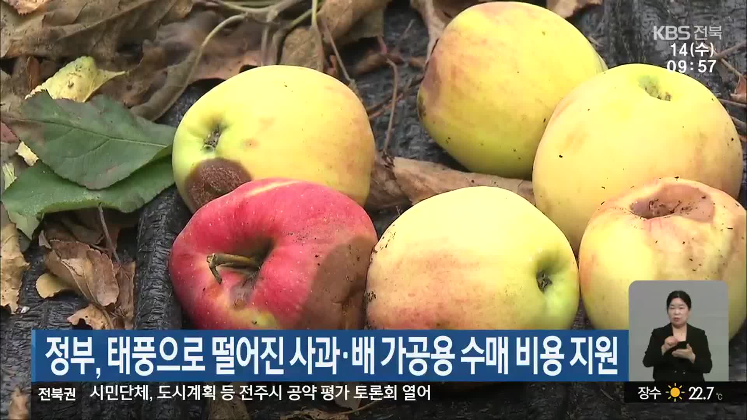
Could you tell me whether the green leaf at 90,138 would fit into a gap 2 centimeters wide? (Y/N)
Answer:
N
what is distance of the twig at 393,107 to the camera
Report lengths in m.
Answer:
approximately 0.617 meters
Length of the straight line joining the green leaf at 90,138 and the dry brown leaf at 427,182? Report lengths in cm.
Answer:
approximately 14.9 centimeters
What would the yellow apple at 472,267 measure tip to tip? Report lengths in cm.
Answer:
approximately 7.3 centimeters
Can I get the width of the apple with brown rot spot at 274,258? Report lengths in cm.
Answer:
approximately 7.5 centimeters
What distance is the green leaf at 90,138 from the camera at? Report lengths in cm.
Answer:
approximately 56.7 centimeters
